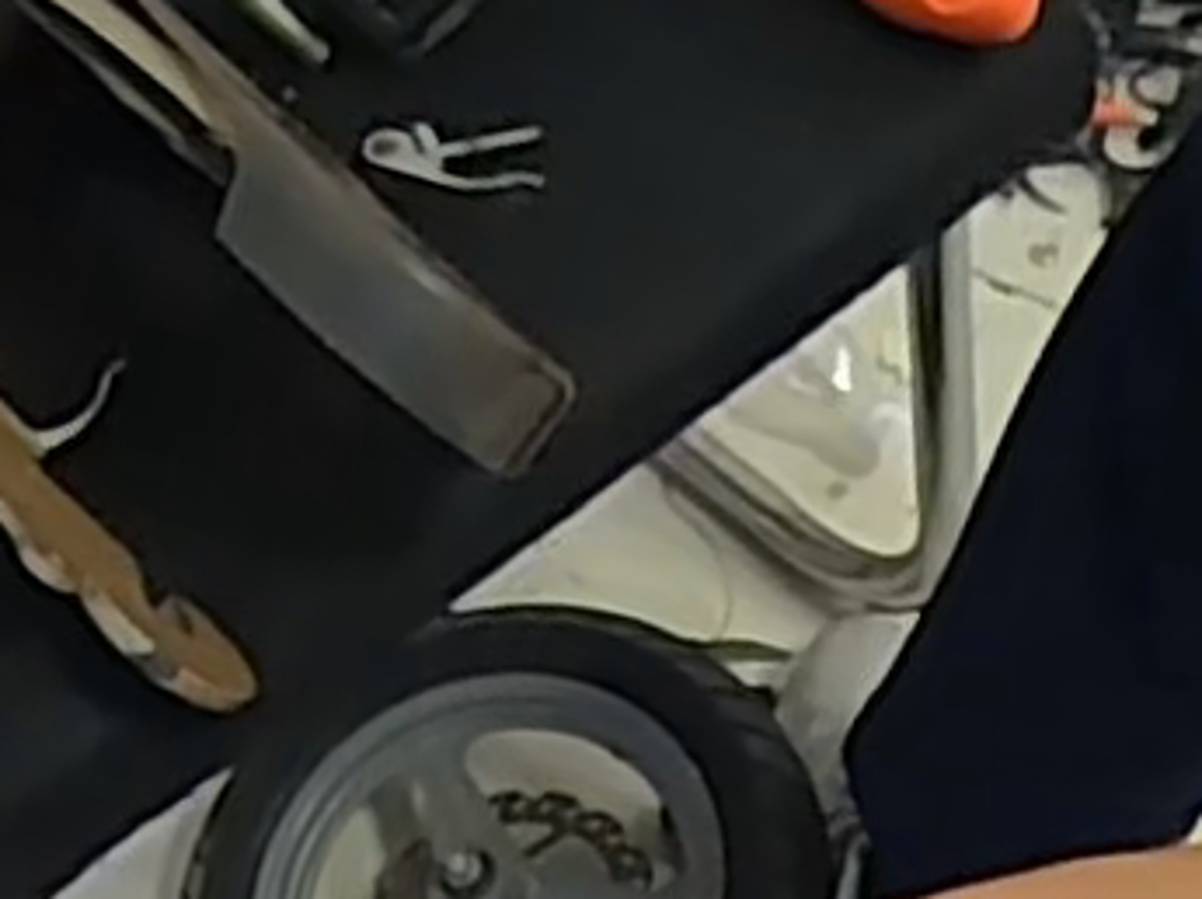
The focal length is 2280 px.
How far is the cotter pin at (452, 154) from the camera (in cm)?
72.0
